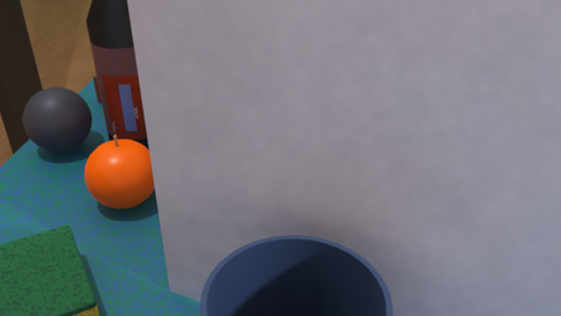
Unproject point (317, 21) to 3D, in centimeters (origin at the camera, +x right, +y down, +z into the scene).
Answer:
(1.7, -6.3, 25.3)

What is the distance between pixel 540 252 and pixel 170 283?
25.6 cm

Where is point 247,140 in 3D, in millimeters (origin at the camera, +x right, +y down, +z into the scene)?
(-19, -10, 306)

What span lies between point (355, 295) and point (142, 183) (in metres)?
0.242

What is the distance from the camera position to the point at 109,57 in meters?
0.514

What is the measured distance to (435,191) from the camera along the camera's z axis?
27.4 centimetres

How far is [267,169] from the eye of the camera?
311 mm

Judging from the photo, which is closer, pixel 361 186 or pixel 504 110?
pixel 504 110

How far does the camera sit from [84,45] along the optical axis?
106.78 inches

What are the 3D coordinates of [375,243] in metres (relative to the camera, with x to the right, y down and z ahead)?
(0.053, 0.048, 0.307)

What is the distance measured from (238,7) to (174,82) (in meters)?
0.064

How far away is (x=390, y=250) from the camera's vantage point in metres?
0.305

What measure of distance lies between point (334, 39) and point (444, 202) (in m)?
0.099

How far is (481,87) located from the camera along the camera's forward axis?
0.780 feet

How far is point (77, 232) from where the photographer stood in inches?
18.34

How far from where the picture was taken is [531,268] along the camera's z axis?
274mm

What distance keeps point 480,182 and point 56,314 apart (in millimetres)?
273

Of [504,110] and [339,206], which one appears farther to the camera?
[339,206]

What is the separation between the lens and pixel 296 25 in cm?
25.8

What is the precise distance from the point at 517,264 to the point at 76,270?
286mm
